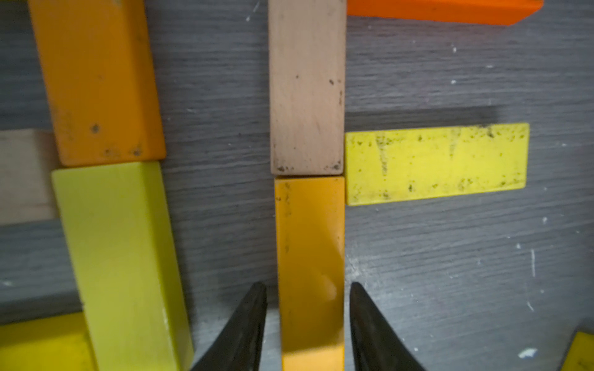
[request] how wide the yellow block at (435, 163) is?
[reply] Probably around 2.9 cm.
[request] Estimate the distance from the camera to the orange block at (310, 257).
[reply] It's about 8.4 cm away.
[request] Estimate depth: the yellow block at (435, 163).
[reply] The yellow block at (435, 163) sits about 9.1 cm away.
